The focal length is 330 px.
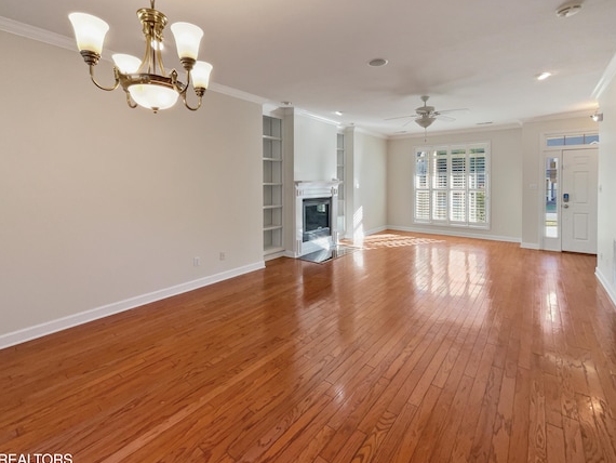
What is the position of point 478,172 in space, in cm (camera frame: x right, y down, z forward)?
(421, -146, 805)

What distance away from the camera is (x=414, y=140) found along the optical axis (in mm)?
8946

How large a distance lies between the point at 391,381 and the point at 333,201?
16.9 feet

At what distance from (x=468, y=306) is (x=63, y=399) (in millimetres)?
3757

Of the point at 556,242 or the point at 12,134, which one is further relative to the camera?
the point at 556,242

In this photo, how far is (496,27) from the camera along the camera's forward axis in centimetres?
282

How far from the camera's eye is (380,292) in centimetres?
421

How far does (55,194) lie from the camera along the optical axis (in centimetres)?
307

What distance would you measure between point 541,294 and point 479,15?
3.31 meters

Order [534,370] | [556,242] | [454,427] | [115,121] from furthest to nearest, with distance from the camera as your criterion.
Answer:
[556,242] > [115,121] > [534,370] > [454,427]

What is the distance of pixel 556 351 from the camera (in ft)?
8.94

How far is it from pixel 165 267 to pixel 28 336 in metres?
1.42

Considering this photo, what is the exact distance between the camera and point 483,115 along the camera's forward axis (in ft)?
20.9

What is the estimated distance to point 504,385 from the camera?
227cm

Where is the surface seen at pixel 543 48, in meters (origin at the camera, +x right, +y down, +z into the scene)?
(2.38, -1.85, 3.26)

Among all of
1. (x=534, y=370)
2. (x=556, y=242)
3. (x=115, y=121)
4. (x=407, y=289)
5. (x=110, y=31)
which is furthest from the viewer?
(x=556, y=242)

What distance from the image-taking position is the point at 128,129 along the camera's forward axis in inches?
140

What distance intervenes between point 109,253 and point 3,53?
76.8 inches

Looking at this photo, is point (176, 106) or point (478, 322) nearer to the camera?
point (478, 322)

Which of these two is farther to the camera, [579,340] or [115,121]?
[115,121]

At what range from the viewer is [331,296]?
4.10 metres

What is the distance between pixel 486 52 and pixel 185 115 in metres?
3.52

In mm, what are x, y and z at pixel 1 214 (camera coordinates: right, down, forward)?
(-2610, -145, 2790)
